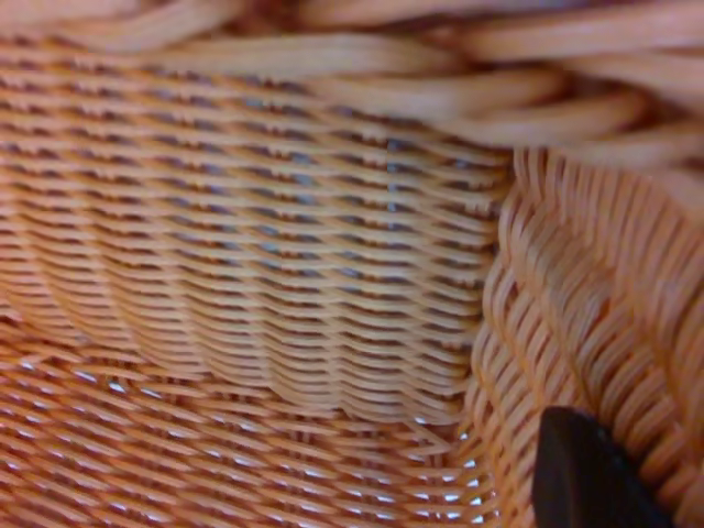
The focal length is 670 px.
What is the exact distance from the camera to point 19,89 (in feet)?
0.596
